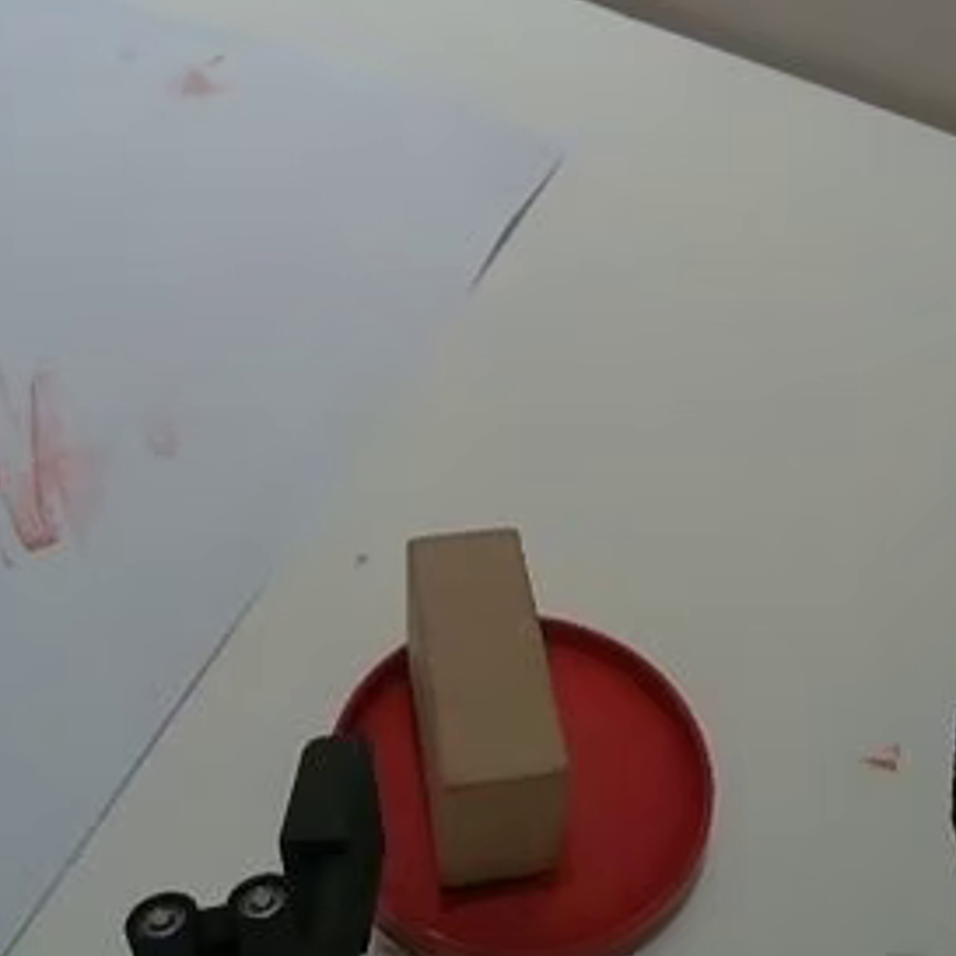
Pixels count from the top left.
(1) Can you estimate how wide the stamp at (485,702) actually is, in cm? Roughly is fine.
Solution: About 2 centimetres.
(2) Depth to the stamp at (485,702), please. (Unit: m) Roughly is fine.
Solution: About 0.20 metres.
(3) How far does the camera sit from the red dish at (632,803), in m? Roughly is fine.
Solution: About 0.24 metres.
